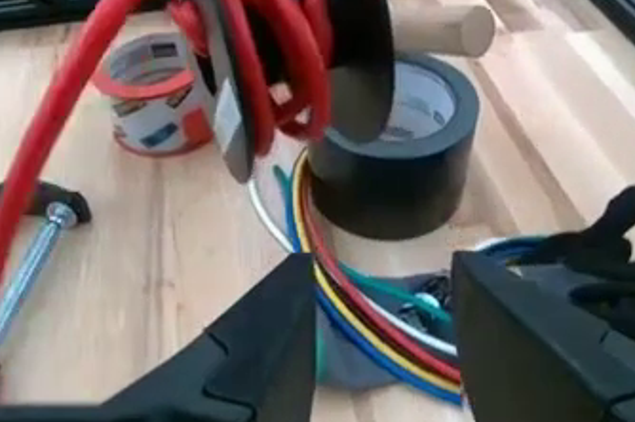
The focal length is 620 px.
Give me the range from the camera to the orange-red tape roll.
16.9 inches
In 3D, how far are the fingertips from the black glove?
10.9 inches
In the left-right direction, how far is the orange-red tape roll from the fingers?
5.2 inches left
